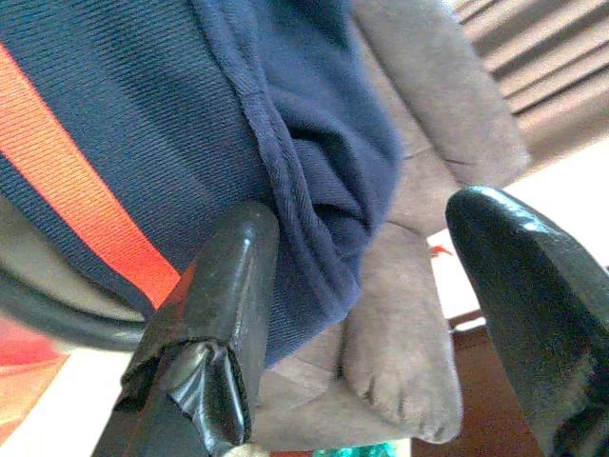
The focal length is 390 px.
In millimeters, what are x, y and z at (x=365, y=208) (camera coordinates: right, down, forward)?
(19, -5, 122)

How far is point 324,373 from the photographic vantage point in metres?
0.735

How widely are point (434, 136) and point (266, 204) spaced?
38.09 inches

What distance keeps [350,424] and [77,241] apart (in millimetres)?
817

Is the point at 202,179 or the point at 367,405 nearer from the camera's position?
the point at 202,179

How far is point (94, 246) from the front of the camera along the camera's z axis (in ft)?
0.313

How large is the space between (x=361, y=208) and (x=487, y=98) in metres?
0.975

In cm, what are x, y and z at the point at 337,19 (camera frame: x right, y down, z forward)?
(1.0, -6.2, 11.7)

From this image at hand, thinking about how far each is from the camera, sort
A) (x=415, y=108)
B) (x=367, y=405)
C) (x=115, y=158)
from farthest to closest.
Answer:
(x=415, y=108) → (x=367, y=405) → (x=115, y=158)

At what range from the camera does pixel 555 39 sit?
1010 millimetres

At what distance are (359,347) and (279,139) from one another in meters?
0.698

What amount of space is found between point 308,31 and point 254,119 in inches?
1.61

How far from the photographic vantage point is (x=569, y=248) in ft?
0.221

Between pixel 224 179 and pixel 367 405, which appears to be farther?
pixel 367 405

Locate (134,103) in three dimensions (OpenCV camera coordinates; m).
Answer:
(-0.039, -0.027, 0.088)

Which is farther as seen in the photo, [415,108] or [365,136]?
[415,108]

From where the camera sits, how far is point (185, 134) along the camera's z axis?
0.094 metres

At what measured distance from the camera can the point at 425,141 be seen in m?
0.986

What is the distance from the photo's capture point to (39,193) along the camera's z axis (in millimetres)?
85

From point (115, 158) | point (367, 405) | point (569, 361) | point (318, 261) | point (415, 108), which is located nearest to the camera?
point (569, 361)

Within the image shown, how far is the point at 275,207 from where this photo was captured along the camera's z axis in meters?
0.104

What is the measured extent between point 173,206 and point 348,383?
0.693 metres

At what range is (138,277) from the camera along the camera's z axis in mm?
105
